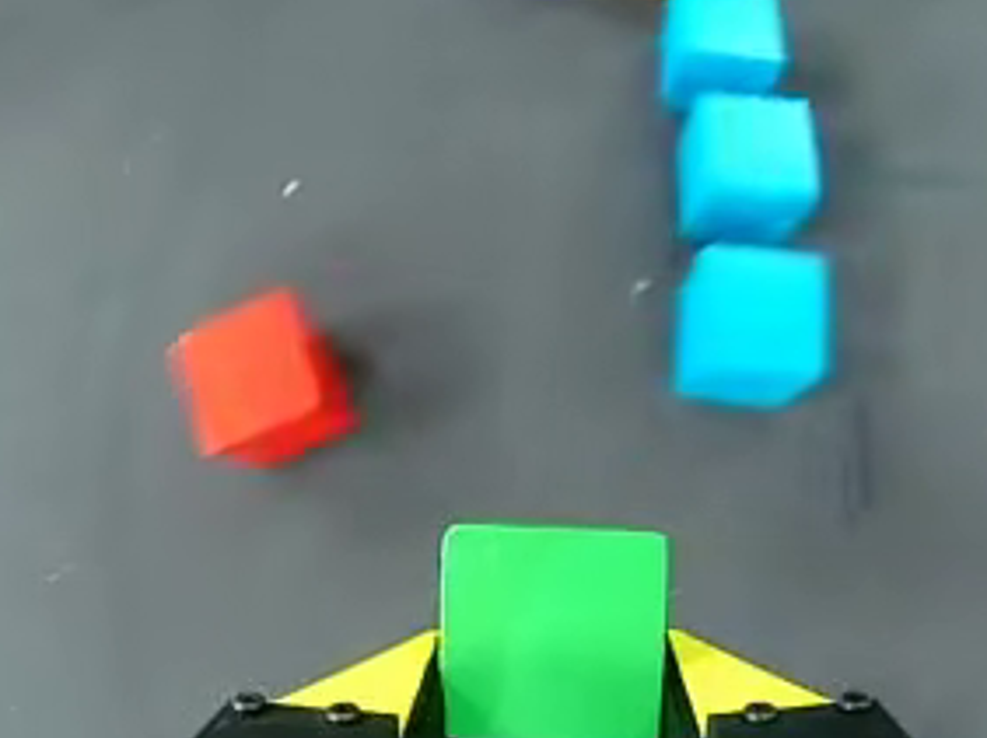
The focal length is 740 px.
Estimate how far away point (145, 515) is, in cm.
17.4
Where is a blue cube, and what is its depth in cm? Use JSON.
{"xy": [754, 302], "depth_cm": 16.3}
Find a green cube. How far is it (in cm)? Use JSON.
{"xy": [551, 610], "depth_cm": 9.3}
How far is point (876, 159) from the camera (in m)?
0.211
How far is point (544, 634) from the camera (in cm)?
9.2
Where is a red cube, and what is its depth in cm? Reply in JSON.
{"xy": [257, 372], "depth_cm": 15.5}
